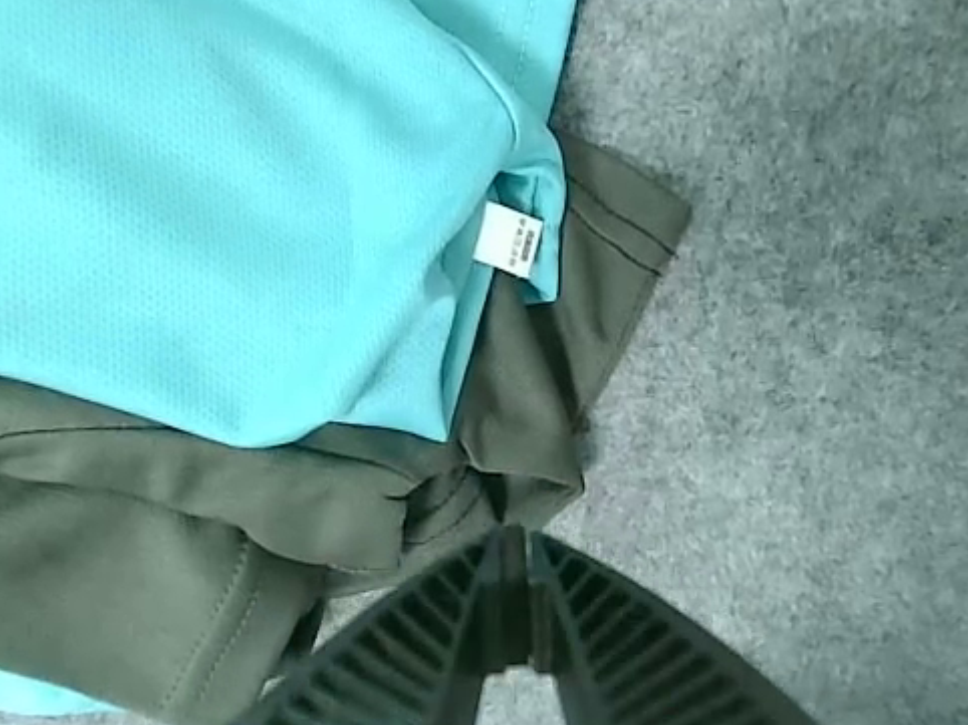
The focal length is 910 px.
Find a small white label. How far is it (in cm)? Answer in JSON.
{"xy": [517, 244], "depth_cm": 19.4}
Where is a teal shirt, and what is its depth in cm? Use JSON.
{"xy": [203, 179], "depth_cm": 16.9}
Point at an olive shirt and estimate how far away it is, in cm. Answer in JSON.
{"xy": [81, 581], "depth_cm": 18.5}
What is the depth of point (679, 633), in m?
0.105
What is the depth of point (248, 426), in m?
0.176
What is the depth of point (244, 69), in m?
0.176
